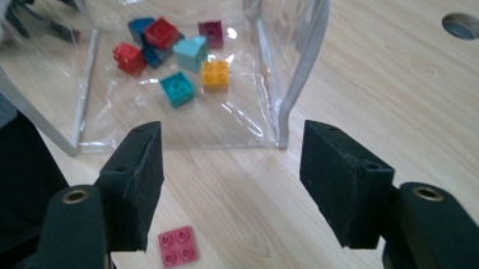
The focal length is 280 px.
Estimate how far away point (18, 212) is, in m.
0.376
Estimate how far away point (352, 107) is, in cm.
32.3
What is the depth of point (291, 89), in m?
0.205
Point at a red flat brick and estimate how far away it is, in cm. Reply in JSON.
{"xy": [177, 247], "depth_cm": 25.7}
